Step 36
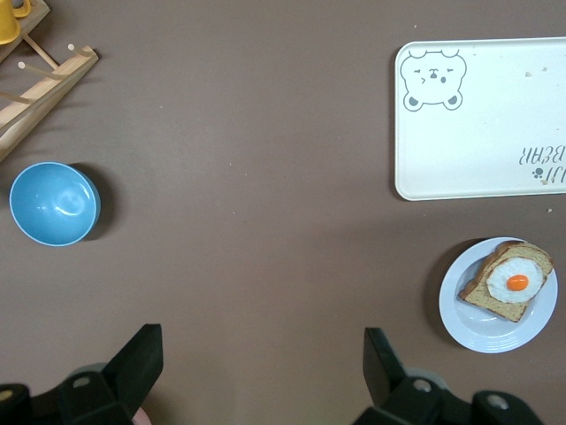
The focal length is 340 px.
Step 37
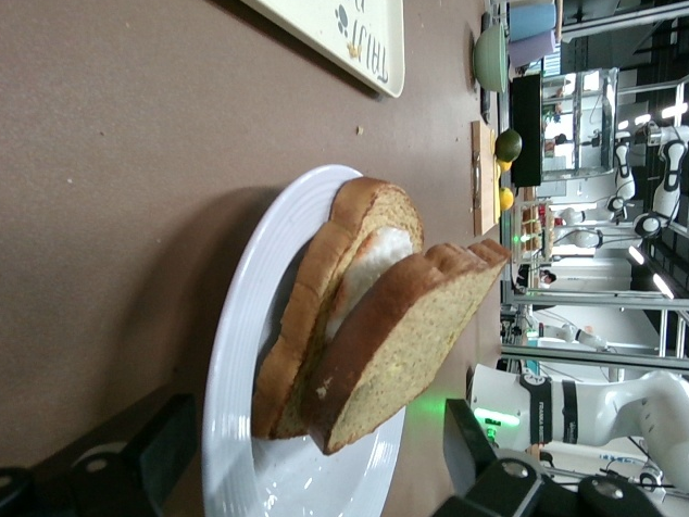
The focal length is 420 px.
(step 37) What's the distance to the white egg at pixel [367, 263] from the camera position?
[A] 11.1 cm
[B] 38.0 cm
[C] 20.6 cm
C
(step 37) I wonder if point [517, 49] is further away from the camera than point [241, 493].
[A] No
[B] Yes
B
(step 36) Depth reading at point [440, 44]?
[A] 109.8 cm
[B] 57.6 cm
B
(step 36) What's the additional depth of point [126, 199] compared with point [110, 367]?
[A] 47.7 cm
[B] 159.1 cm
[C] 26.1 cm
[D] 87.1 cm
A
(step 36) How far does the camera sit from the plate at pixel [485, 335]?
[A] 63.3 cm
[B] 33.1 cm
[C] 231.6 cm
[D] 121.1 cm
A
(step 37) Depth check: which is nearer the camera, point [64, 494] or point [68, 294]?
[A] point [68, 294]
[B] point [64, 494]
B
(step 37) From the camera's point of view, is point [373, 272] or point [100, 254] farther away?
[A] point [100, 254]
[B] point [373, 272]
B
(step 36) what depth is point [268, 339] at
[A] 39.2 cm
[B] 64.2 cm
B
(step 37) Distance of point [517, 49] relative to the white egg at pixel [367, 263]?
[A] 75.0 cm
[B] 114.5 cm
B
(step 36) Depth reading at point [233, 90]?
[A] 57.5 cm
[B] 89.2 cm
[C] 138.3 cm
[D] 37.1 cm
A
